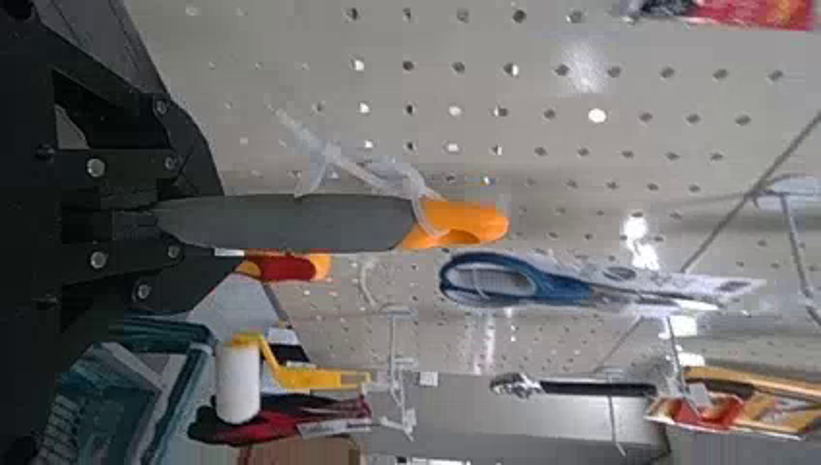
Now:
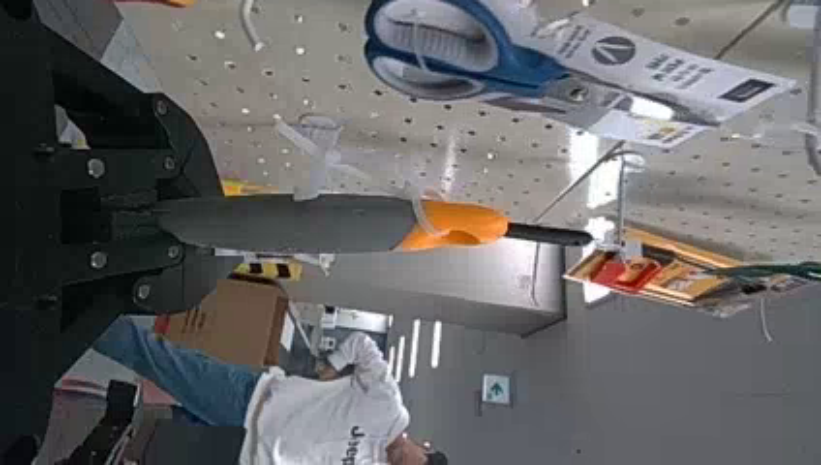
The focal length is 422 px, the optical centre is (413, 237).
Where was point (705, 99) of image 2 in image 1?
[704, 292]
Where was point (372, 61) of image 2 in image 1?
[445, 291]
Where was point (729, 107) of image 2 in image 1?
[724, 295]
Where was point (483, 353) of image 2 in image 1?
out of view
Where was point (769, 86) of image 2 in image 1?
[747, 284]
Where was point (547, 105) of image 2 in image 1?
[581, 302]
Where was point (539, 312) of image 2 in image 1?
[637, 446]
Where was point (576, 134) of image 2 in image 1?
hidden
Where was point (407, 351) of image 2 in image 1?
out of view
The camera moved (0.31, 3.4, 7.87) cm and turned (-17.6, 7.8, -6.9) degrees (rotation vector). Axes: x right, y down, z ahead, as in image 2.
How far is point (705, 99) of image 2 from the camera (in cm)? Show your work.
In image 1: (704, 292)
Lens distortion: small
Corrected for the turn = (704, 292) rotated by (17.6, -7.8, 6.9) degrees = (625, 191)
Shift in y = 191 - 99 = 92 px
Pixels from centre = 191 - 237 = -46 px
Depth = (focal length · move down - pixels from centre · move ahead) / shift = (422 · 3.4 - (-46) · 7.87) / 92 = (1434.8 - (-362.02)) / 92 = 1796.82 / 92 = 19.5 cm
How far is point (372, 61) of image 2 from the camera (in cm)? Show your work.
In image 1: (445, 291)
Lens distortion: small
Corrected for the turn = (445, 291) rotated by (17.6, -7.8, 6.9) degrees = (388, 160)
Shift in y = 160 - 61 = 99 px
Pixels from centre = 160 - 237 = -77 px
Depth = (focal length · move down - pixels from centre · move ahead) / shift = (422 · 3.4 - (-77) · 7.87) / 99 = (1434.8 - (-605.99)) / 99 = 2040.79 / 99 = 20.6 cm
